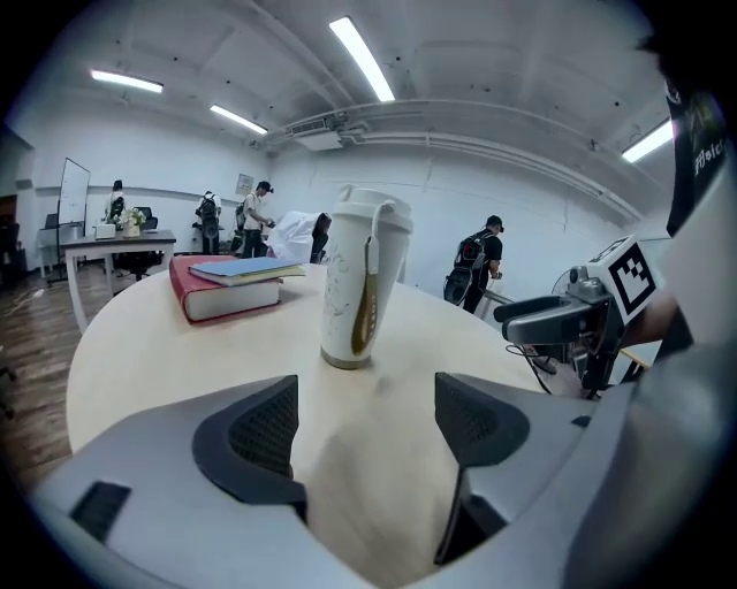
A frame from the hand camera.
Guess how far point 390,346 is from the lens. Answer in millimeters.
279

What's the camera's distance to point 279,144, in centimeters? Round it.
354

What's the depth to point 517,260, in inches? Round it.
91

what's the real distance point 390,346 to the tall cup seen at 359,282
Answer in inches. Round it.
6

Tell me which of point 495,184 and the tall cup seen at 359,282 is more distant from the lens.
point 495,184

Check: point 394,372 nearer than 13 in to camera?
yes

